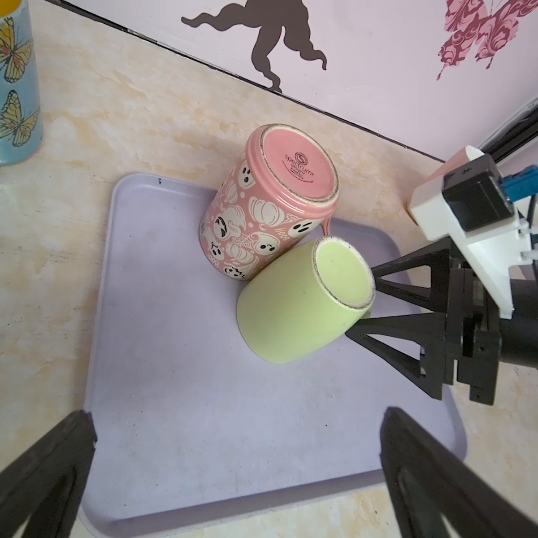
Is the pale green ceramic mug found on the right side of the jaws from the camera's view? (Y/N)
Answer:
Y
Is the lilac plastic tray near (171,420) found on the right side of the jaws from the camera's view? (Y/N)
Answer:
N
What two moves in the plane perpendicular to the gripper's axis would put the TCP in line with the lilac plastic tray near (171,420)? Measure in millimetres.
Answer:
left: 45 mm; down: 112 mm
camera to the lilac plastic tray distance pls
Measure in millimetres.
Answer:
222 mm
